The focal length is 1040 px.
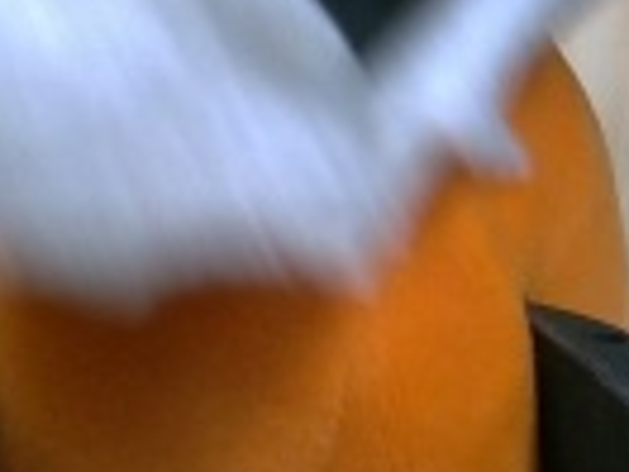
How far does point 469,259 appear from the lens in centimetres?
8.3

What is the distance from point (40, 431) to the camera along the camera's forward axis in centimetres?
7.7

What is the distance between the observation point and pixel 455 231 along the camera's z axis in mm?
83

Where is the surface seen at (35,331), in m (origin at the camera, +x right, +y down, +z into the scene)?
(-0.021, 0.007, 0.076)

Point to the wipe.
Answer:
(45, 45)

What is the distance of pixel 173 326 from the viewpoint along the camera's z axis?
7.5 cm

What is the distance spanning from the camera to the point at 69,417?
0.08 meters

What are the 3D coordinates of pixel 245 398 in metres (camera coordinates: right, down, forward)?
(-0.005, 0.012, 0.075)

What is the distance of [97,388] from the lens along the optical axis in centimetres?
7.5

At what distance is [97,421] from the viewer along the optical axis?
7.6 cm

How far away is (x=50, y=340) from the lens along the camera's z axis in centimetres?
7.6
